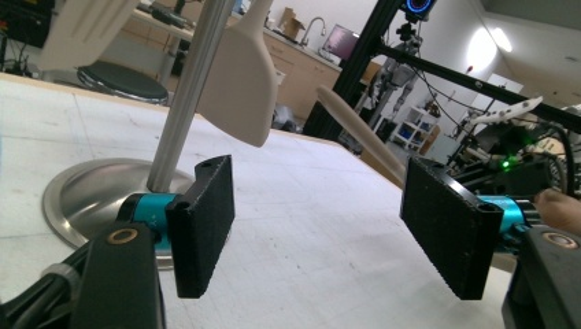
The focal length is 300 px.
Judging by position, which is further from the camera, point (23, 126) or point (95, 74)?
point (95, 74)

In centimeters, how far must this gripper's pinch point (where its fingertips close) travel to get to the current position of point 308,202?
30.6

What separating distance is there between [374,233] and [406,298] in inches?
4.57

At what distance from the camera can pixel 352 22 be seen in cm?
364.8

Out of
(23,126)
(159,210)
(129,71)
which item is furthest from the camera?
(129,71)

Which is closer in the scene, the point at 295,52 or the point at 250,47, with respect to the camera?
the point at 250,47

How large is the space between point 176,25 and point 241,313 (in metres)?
1.627

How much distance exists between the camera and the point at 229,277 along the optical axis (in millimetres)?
232

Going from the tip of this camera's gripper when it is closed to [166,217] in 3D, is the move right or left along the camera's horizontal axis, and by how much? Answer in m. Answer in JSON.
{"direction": "left", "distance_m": 0.036}

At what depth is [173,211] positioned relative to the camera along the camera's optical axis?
0.063 m

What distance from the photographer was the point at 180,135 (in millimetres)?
236

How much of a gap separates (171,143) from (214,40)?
8.6 centimetres

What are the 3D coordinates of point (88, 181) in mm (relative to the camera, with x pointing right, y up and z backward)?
(-169, -15, -246)

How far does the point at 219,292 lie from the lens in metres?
0.216

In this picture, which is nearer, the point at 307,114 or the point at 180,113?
the point at 180,113

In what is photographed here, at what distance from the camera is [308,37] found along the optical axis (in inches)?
138.15

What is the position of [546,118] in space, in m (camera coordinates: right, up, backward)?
(0.819, 0.146, -0.946)

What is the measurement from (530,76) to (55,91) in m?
6.742

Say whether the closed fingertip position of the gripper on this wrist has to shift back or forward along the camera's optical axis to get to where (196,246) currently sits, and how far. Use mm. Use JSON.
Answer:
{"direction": "back", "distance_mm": 48}

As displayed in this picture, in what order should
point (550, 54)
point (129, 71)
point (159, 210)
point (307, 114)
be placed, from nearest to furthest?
1. point (159, 210)
2. point (129, 71)
3. point (307, 114)
4. point (550, 54)

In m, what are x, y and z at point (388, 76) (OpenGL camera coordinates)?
(1.144, 1.031, -3.475)

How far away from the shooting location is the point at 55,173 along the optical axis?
246mm

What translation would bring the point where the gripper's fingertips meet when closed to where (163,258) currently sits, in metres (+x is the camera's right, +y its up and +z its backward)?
(-0.102, -0.061, -0.102)

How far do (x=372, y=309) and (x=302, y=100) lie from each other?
3.343m

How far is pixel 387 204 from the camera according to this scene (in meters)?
0.560

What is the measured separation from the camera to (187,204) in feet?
0.214

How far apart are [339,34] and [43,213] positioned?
3746 mm
